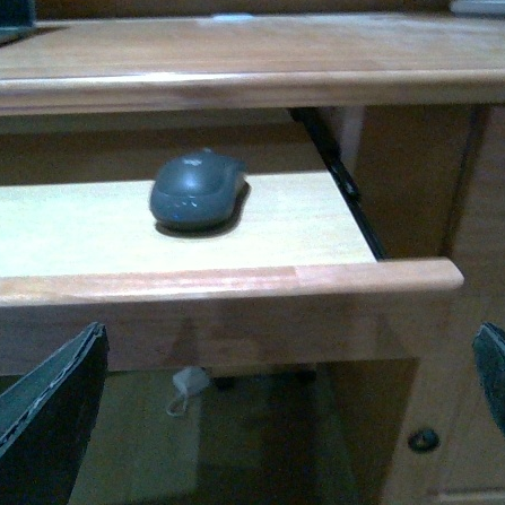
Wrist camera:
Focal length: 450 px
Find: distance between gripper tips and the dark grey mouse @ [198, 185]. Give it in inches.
~7 in.
